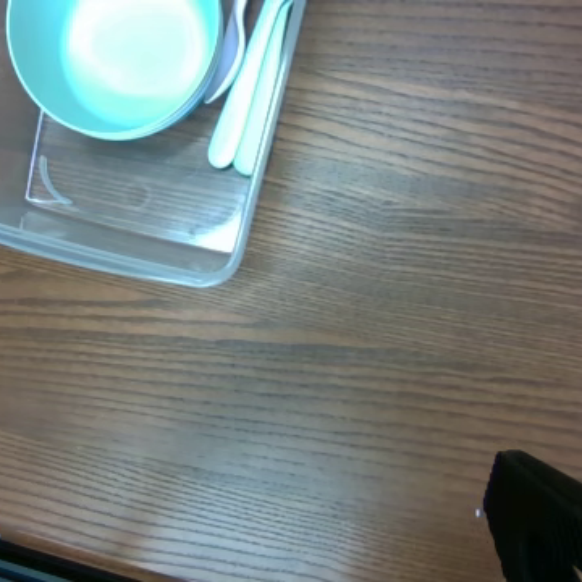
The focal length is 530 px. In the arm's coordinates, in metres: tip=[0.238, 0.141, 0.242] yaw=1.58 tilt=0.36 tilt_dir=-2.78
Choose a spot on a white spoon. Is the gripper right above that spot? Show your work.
White spoon: pixel (231, 54)
Spot straight below the gripper: (283, 309)
Error right in the image ≈ -0.033 m
Error up in the image ≈ 0.160 m
Image right, in the arm's axes = (cos(yaw), sin(yaw)) = (cos(1.58), sin(1.58)) = (-0.009, 1.000)
Image up, in the arm's axes = (-sin(yaw), cos(yaw)) = (-1.000, -0.009)
Move = error right * image right + error up * image up = -0.033 * (-0.009, 1.000) + 0.160 * (-1.000, -0.009) = (-0.160, -0.034) m
New position = tip + move = (0.238, 0.141) + (-0.160, -0.034) = (0.078, 0.107) m
Length of the move = sqrt((-0.160)^2 + (-0.034)^2) = 0.164 m
Lined up (within 0.02 m)? 0.164 >= 0.02, so no
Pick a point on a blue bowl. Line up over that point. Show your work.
Blue bowl: pixel (113, 57)
Spot straight below the gripper: (283, 309)
Error right in the image ≈ -0.108 m
Error up in the image ≈ 0.161 m
Image right, in the arm's axes = (cos(yaw), sin(yaw)) = (cos(1.58), sin(1.58)) = (-0.009, 1.000)
Image up, in the arm's axes = (-sin(yaw), cos(yaw)) = (-1.000, -0.009)
Move = error right * image right + error up * image up = -0.108 * (-0.009, 1.000) + 0.161 * (-1.000, -0.009) = (-0.160, -0.109) m
New position = tip + move = (0.238, 0.141) + (-0.160, -0.109) = (0.078, 0.032) m
Length of the move = sqrt((-0.160)^2 + (-0.109)^2) = 0.194 m
Already lined up (within 0.02 m)? 0.194 >= 0.02, so no
